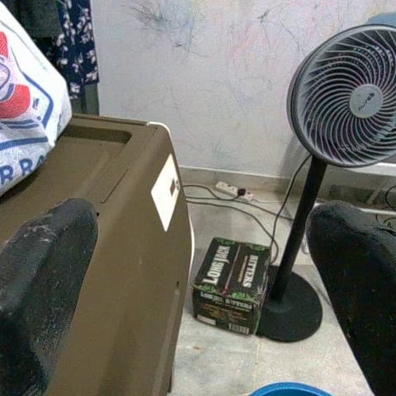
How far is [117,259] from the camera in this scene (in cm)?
24.5

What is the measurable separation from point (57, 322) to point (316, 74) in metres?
0.652

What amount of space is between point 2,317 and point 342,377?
3.394 feet

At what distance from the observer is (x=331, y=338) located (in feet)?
3.213

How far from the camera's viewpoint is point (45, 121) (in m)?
0.289

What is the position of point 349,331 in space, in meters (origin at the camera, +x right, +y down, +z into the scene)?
(0.036, 0.032, 0.083)

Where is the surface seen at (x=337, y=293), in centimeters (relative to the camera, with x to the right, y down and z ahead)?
(3.6, 2.4, 8.8)

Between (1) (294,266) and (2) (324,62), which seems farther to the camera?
(1) (294,266)

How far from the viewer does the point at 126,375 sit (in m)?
0.246

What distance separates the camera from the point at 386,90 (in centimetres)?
63.1

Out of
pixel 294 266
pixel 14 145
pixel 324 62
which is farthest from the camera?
pixel 294 266

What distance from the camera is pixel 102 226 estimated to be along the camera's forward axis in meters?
0.237

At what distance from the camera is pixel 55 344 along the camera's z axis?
0.236 feet

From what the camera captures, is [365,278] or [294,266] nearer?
[365,278]

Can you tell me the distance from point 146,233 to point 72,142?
0.158 meters

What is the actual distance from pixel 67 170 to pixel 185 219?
0.168m

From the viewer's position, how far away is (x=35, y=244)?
66mm
